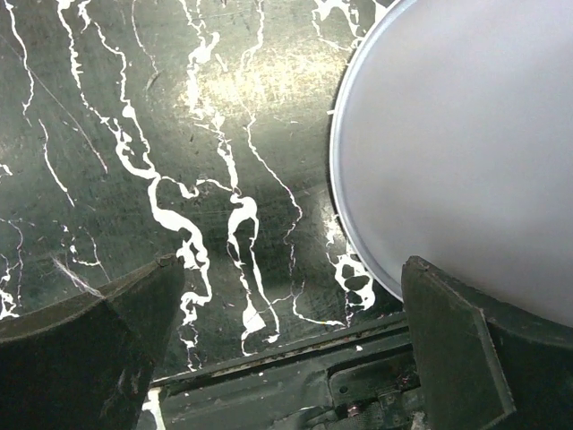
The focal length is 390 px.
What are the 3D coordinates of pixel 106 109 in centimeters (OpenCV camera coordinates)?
(-10.8, -6.3, 24.0)

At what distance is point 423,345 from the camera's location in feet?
0.39

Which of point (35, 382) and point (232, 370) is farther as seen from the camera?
point (232, 370)

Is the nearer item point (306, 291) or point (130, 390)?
point (130, 390)

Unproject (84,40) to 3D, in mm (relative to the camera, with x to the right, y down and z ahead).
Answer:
(-117, -102, 233)

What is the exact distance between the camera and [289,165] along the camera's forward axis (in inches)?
9.96

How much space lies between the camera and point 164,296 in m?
0.13

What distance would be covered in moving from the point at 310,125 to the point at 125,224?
0.437 ft

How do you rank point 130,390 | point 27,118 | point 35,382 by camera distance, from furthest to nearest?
point 27,118
point 130,390
point 35,382

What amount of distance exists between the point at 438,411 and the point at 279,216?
0.552 feet

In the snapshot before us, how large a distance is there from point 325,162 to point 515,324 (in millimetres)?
188

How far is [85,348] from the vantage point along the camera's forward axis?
0.09 m

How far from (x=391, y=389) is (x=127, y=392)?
0.752 feet

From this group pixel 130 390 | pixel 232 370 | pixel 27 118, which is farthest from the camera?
pixel 232 370

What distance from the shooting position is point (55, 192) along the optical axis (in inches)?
9.70

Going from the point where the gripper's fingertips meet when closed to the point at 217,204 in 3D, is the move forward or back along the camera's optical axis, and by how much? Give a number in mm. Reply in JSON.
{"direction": "forward", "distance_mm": 105}

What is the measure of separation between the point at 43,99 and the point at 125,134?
0.05 metres

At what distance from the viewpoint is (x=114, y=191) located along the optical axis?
0.25 metres

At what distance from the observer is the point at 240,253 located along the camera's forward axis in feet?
0.85

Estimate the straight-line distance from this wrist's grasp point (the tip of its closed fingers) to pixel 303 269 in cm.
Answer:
11.8

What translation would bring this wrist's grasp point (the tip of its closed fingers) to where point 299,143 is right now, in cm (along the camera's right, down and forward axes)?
(0.7, -6.5, 10.2)

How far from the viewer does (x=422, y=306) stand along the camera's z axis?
0.12 metres

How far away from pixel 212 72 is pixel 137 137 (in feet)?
0.20

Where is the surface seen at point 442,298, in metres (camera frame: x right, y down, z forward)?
(0.042, 0.023, 0.101)

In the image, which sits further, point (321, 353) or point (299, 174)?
point (321, 353)

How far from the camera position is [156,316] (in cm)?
12.6

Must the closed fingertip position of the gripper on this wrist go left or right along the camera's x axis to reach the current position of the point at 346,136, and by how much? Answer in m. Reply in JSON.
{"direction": "right", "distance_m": 0.036}
